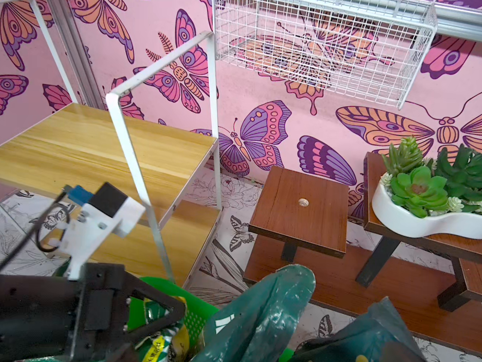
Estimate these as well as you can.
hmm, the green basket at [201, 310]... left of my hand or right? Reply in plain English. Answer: For alignment with the green basket at [201, 310], the direction of travel is left.
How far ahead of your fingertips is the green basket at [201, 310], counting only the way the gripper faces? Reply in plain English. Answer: The along-axis distance from the fingertips to the green basket at [201, 310] works out to 209 mm.
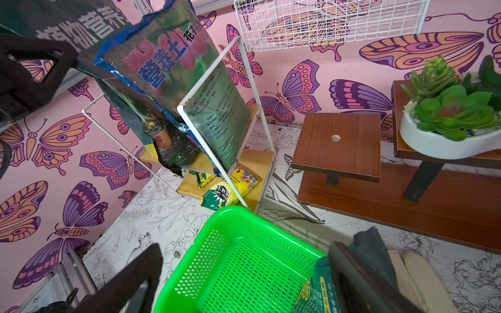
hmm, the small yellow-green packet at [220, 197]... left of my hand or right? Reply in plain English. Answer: For alignment with the small yellow-green packet at [220, 197], the direction of travel is left.
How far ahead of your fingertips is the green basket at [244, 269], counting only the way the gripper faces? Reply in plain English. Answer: The along-axis distance from the fingertips to the green basket at [244, 269] works out to 195 mm.
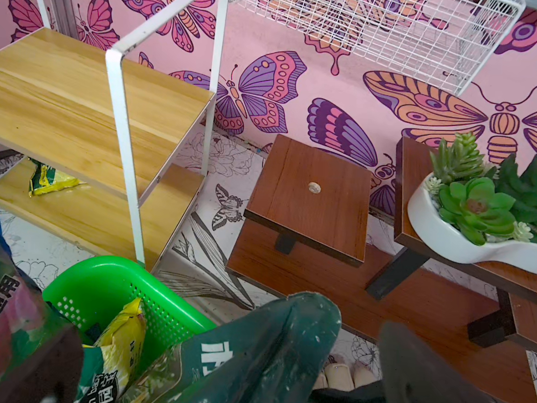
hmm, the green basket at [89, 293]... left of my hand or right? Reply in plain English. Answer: For alignment with the green basket at [89, 293], the direction of travel is left.
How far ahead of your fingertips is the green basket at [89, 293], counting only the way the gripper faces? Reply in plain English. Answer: The along-axis distance from the fingertips to the green basket at [89, 293] works out to 212 mm.
